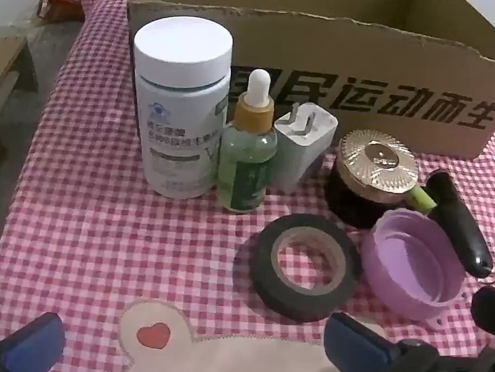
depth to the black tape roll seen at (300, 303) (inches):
8.3
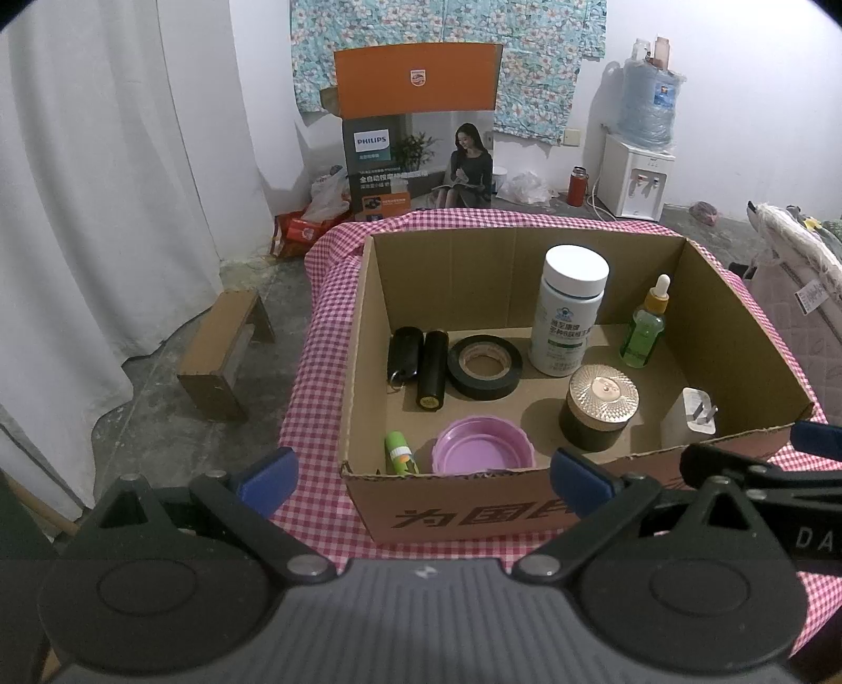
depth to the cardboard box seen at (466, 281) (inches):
13.8
